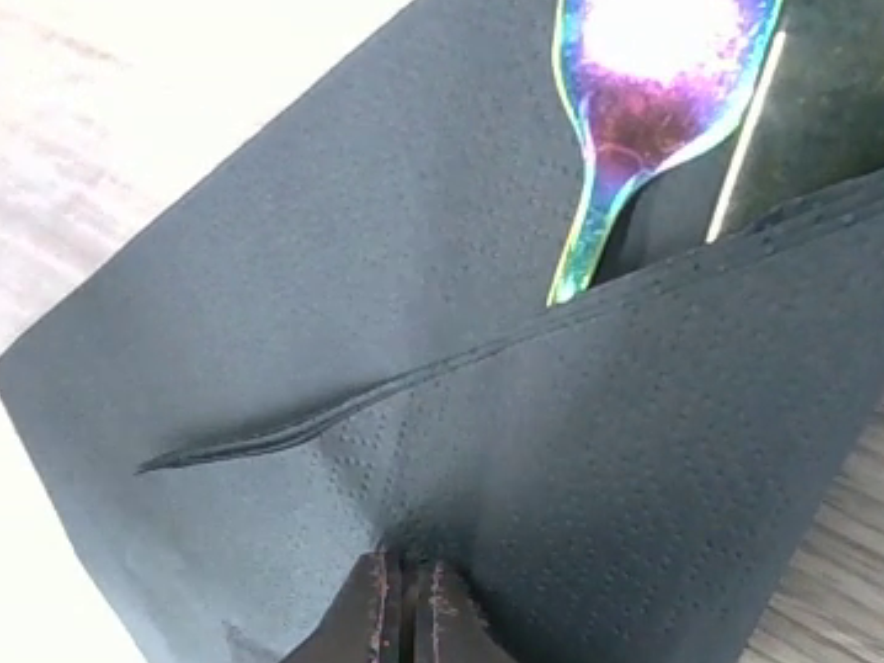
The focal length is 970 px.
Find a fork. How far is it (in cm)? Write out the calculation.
Location: (646, 52)
Edge pixels: (556, 77), (750, 99)
Size in the image = sqrt((750 - 556)^2 + (99 - 77)^2) = 195 px
True size: about 2.2 cm
Depth = focal length * true size / size in the image = 970 * 2.2 / 195 = 10.9 cm
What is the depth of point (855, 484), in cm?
10.6
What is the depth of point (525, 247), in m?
0.119
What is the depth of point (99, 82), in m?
0.154
